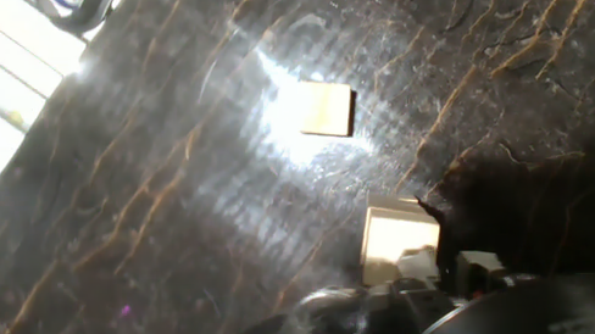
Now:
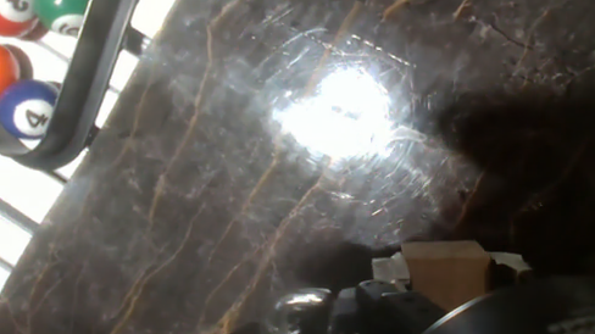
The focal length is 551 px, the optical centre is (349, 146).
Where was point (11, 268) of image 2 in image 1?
[47, 98]
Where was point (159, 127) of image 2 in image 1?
[153, 7]
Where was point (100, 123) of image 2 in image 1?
[114, 5]
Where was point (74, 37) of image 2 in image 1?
out of view
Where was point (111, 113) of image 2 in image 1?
out of view
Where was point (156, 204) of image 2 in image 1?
[148, 57]
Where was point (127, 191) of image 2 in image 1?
[129, 48]
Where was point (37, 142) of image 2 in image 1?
[70, 12]
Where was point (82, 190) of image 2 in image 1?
[100, 46]
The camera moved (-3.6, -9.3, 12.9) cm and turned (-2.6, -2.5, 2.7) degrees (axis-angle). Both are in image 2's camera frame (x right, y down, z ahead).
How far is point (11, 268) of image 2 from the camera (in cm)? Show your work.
Same point in image 1: (47, 98)
Lens distortion: small
Corrected for the turn = (47, 98) rotated by (2.6, 2.5, -2.7) degrees = (74, 88)
Disparity in y = 88 − 268 = -180 px
Pixels from centre = 88 − 146 = -58 px
Depth = (focal length × move down − pixels from centre × move ahead) / disparity = (551 × (-9.3) − (-58) × 12.9) / (-180) = (-5124.3 − (-748.2)) / (-180) = -4376.1 / (-180) = 24.3 cm
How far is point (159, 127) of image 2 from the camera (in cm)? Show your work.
Same point in image 1: (153, 7)
Lens distortion: small
Corrected for the turn = (153, 7) rotated by (2.6, 2.5, -2.7) degrees = (171, -9)
Disparity in y = -9 − 127 = -136 px
Pixels from centre = -9 − 146 = -155 px
Depth = (focal length × move down − pixels from centre × move ahead) / disparity = (551 × (-9.3) − (-155) × 12.9) / (-136) = (-5124.3 − (-1999.5)) / (-136) = -3124.8 / (-136) = 23.0 cm
